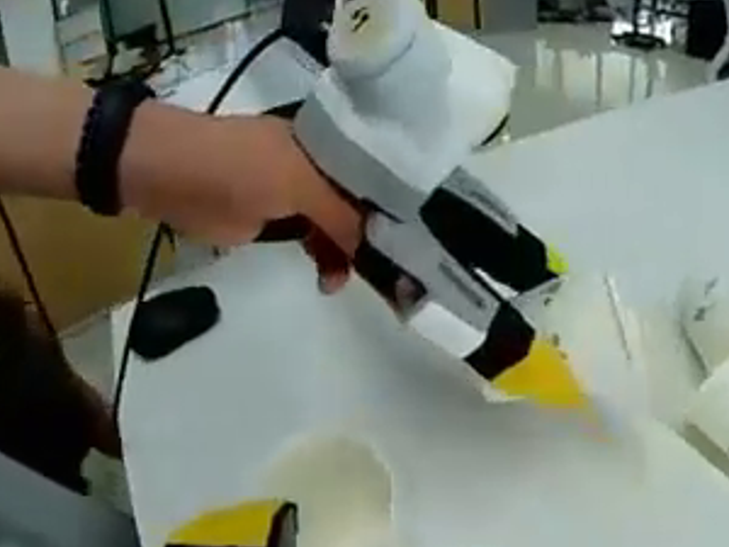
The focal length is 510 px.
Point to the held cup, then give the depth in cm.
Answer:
(589, 334), 21.8 cm

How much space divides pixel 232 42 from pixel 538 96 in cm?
373.2

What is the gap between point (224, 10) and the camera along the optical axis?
5.111 m

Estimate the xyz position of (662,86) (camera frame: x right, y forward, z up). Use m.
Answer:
(1.863, 2.744, 1.246)

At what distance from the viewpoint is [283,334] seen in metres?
0.455

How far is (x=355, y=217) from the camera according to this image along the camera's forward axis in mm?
209

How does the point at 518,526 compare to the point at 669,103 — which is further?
the point at 669,103

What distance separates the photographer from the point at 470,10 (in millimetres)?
4108

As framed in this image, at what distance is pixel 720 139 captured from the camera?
604mm

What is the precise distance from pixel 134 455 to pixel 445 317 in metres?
0.314

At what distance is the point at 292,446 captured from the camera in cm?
23.7

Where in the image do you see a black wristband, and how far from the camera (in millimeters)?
(103, 147), 217 millimeters

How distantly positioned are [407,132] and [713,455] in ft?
0.927

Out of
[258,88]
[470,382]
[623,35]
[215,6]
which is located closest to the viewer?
[470,382]

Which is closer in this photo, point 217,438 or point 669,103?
point 217,438

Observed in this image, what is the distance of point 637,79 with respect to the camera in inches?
113.74

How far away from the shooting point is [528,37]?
4046 mm

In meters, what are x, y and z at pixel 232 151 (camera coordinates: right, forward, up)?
(-0.060, 0.215, 0.051)

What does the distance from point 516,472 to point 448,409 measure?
0.232ft
